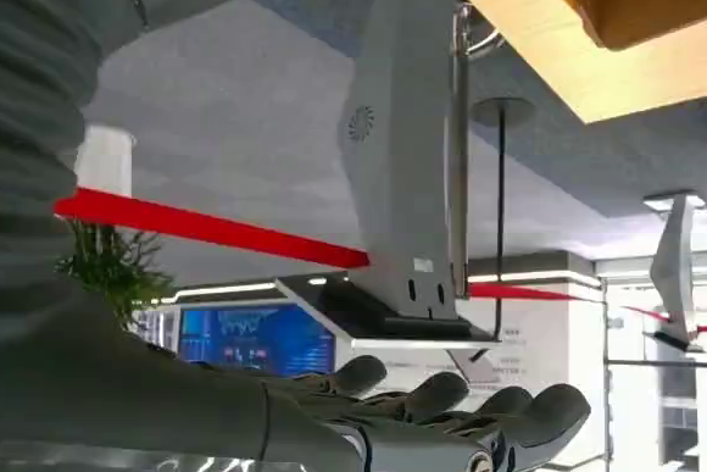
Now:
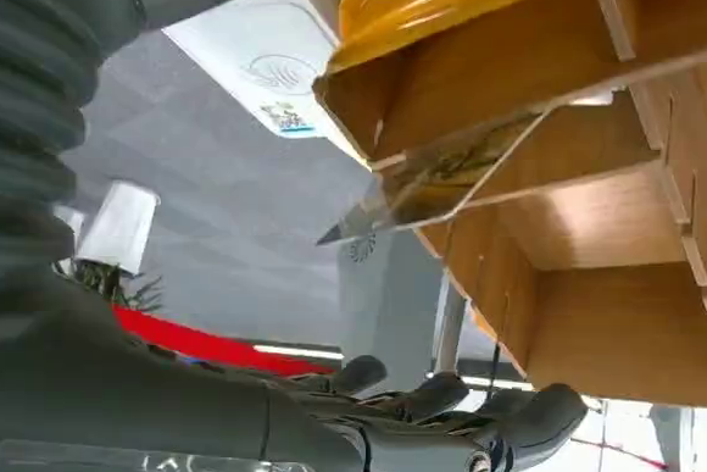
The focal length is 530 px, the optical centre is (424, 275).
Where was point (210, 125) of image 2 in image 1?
[173, 42]
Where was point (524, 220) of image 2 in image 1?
out of view
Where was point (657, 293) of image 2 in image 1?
out of view
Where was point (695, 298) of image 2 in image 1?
out of view
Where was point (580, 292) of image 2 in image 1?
out of view
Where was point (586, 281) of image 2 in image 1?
out of view
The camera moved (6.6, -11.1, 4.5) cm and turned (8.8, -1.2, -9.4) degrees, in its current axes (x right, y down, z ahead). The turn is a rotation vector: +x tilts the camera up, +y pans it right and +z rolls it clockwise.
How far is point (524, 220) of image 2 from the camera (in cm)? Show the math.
In image 1: out of view, so can't triangulate
Depth by eye: about 24.3 cm
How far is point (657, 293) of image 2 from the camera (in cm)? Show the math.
In image 1: out of view, so can't triangulate
Depth by eye: about 22.6 cm
